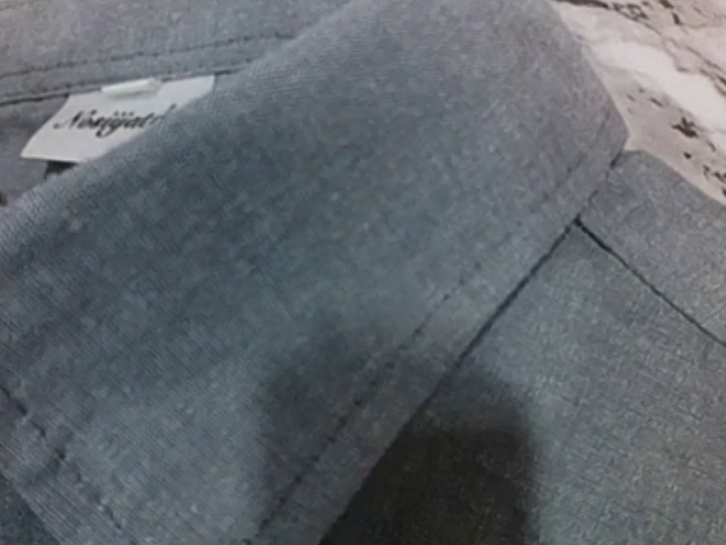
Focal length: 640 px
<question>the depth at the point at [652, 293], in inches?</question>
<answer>3.8</answer>
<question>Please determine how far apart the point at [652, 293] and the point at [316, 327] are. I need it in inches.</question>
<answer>2.3</answer>
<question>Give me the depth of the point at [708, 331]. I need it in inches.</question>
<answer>3.7</answer>
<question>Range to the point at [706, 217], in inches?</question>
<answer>4.0</answer>
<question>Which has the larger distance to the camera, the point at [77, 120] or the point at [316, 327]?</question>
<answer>point at [77, 120]</answer>
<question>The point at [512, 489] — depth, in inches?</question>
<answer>3.5</answer>
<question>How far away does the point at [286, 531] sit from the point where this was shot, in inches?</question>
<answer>2.7</answer>
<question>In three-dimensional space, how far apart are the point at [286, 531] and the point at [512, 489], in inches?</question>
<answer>1.5</answer>
